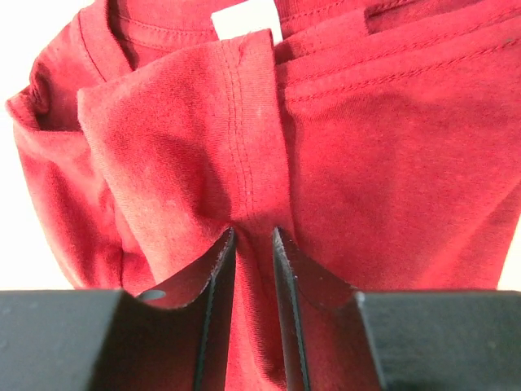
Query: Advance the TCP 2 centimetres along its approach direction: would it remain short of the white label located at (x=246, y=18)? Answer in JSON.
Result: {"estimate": true}
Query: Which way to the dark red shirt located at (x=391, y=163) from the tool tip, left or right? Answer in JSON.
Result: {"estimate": "right"}
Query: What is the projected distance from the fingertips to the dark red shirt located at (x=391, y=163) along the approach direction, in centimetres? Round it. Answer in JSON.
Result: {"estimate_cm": 1}
